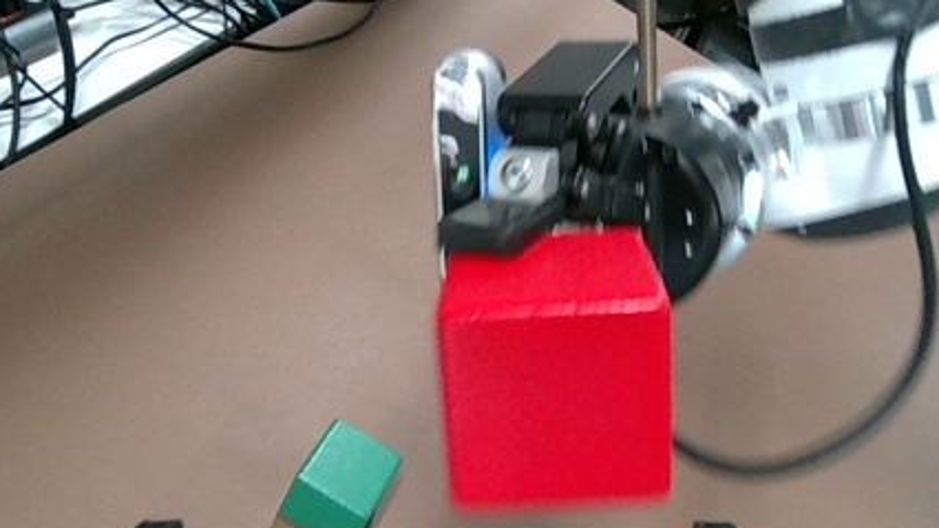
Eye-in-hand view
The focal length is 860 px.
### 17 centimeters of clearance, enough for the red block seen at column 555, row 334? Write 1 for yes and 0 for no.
1

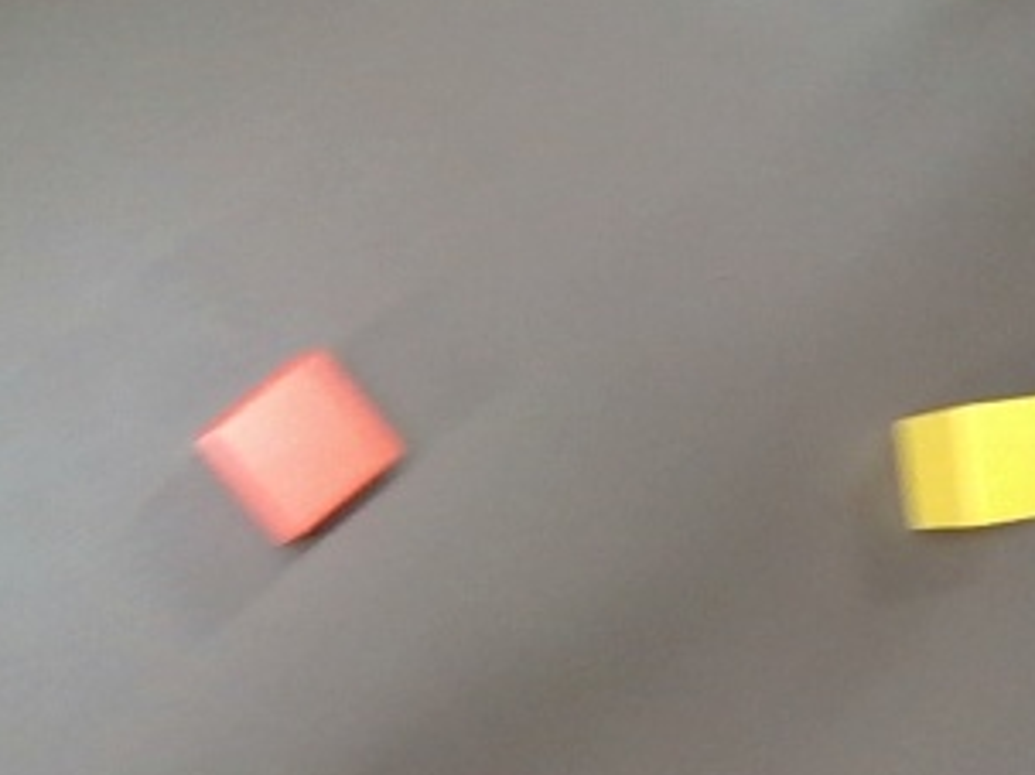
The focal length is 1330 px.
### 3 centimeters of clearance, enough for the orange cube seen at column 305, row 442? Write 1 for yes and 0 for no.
0

